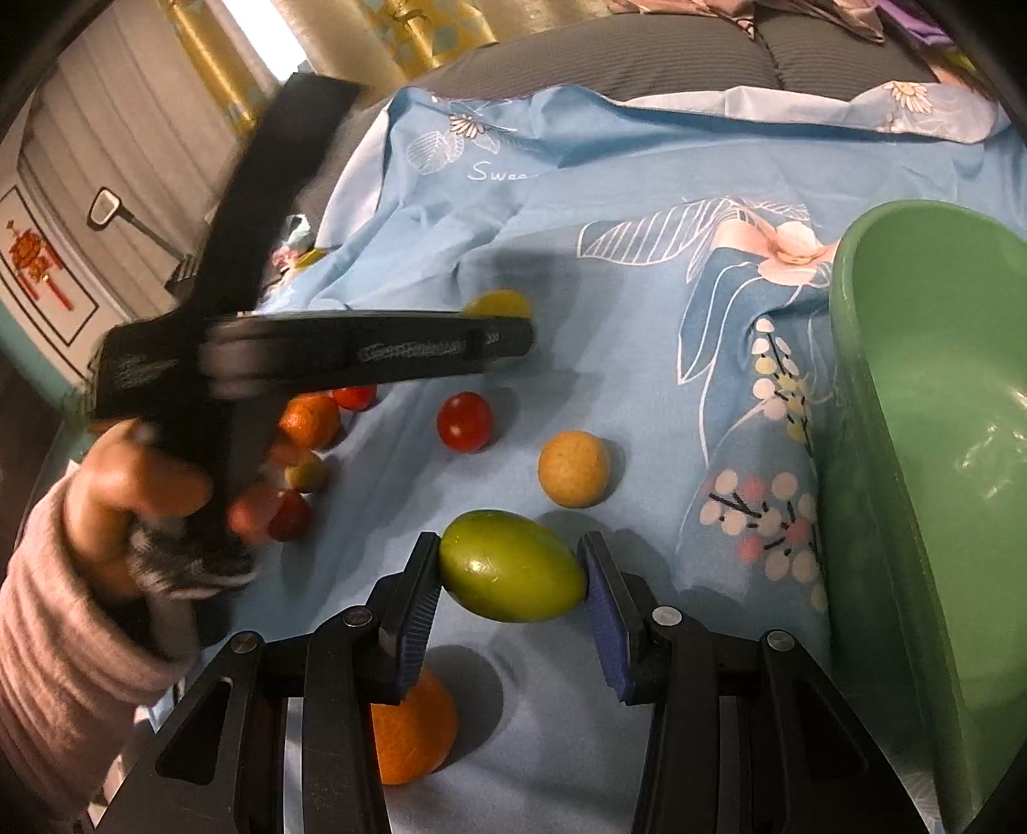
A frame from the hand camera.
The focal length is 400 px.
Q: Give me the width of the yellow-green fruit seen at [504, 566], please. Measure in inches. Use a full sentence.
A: The yellow-green fruit seen at [504, 566] has a width of 1.5 inches.
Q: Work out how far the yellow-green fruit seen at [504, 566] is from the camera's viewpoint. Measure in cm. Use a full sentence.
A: In this image, the depth of the yellow-green fruit seen at [504, 566] is roughly 9.7 centimetres.
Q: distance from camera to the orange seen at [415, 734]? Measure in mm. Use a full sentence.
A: The estimated depth of the orange seen at [415, 734] from the camera is 87 millimetres.
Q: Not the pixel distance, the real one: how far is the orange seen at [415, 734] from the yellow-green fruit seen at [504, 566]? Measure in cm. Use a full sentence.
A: Going straight from the orange seen at [415, 734] to the yellow-green fruit seen at [504, 566] covers 5.8 centimetres.
